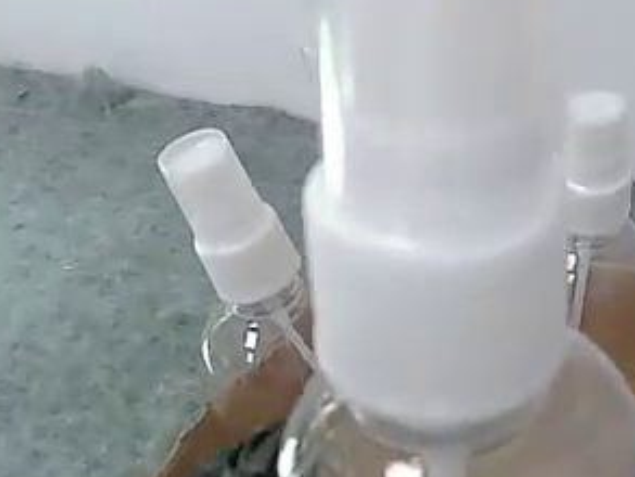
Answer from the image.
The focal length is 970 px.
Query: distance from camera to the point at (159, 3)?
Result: 55.2 cm
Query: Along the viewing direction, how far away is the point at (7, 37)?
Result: 64.9 cm
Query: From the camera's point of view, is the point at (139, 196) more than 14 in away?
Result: yes
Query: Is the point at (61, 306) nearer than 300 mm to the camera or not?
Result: no
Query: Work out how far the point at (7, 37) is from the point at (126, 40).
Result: 10.2 cm
